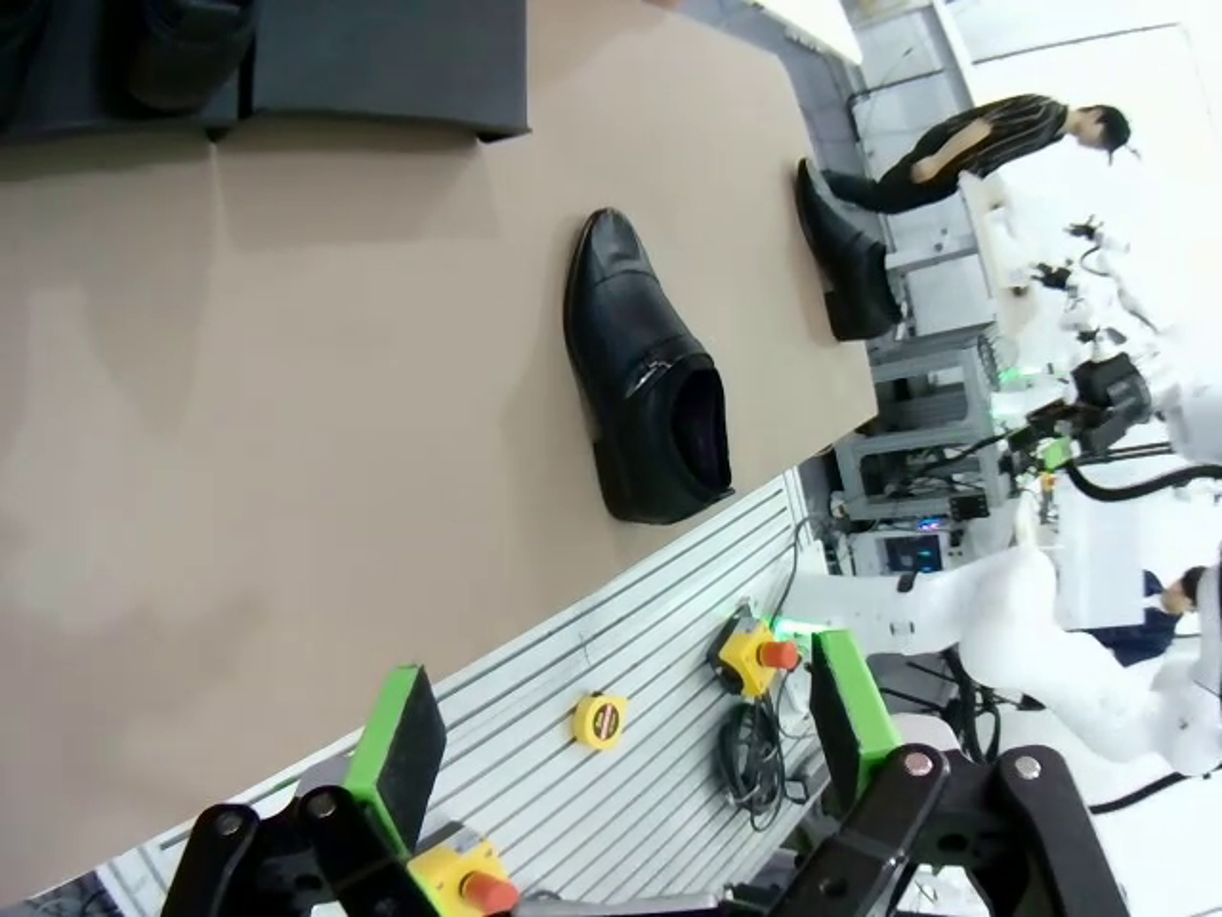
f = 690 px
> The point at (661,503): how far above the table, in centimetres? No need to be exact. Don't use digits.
six centimetres
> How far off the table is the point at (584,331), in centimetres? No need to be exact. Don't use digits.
two centimetres
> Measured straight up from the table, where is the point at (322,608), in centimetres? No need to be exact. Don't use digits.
zero centimetres
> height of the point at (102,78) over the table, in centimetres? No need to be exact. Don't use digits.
seven centimetres
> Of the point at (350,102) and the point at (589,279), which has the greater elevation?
the point at (350,102)
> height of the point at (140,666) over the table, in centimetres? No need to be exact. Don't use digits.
zero centimetres
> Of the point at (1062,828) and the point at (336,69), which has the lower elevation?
the point at (336,69)
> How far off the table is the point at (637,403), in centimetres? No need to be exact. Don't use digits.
six centimetres
